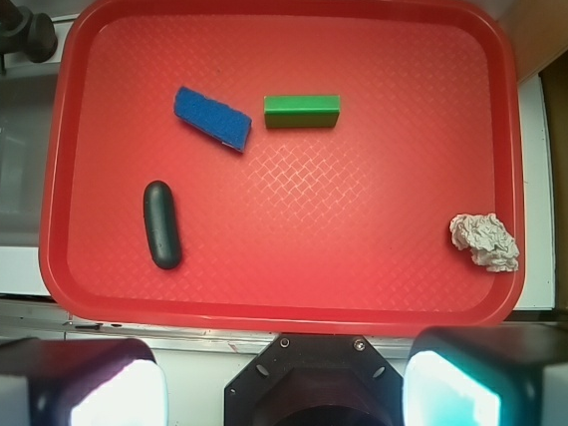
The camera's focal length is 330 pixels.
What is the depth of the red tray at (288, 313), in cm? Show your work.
Actual size ≈ 42.2 cm
Edge pixels: (47, 166), (521, 166)
Size in the image = 521 - 47 = 474 px
Depth = focal length * actual size / size in the image = 330 * 42.2 / 474 = 29.4 cm
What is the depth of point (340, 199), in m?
0.288
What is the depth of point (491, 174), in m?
0.287
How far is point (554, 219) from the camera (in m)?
0.283
